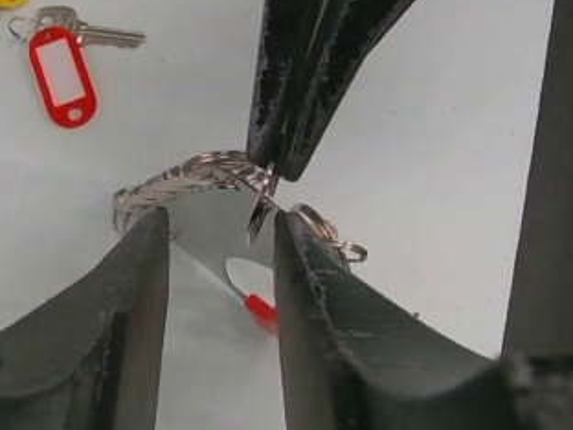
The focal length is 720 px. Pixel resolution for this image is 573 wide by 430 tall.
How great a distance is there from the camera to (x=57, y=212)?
29.4 cm

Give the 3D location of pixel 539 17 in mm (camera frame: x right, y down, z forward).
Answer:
(113, -89, 325)

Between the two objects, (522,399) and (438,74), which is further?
(438,74)

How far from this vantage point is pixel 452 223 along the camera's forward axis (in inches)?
11.90

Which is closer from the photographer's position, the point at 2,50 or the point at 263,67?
the point at 263,67

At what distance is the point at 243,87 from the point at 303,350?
233mm

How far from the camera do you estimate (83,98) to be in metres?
0.303

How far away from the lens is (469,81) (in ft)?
1.040

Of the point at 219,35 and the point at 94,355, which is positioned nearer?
the point at 94,355

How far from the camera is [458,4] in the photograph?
0.325 m

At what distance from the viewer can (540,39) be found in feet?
1.058

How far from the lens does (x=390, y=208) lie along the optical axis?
302 millimetres

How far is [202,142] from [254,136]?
0.563 ft

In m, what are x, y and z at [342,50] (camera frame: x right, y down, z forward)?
(0.009, -0.027, 0.117)

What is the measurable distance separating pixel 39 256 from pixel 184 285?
61 mm

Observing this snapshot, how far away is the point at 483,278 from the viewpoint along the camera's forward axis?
0.976 ft

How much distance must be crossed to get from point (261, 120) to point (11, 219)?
7.72 inches

